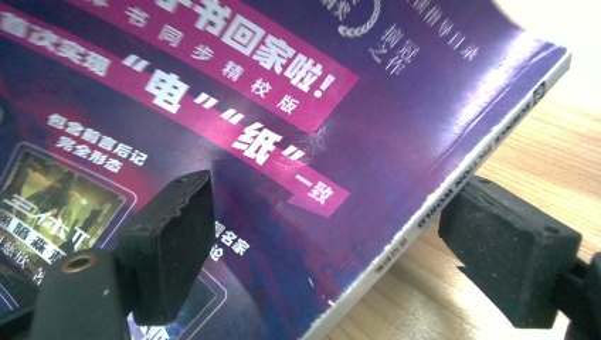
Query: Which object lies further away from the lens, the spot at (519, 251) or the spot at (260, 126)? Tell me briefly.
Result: Farther: the spot at (260, 126)
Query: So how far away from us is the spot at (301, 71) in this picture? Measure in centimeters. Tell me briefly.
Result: Approximately 10.4 cm.
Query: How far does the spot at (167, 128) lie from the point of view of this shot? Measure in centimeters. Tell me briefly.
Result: I'd say 10.2 cm.
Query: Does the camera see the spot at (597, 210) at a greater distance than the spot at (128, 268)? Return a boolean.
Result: true
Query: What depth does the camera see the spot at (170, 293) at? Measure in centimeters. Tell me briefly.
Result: Roughly 6.4 cm from the viewpoint.
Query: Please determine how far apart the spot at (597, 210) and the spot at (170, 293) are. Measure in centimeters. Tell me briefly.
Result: Best guess: 15.5 cm.
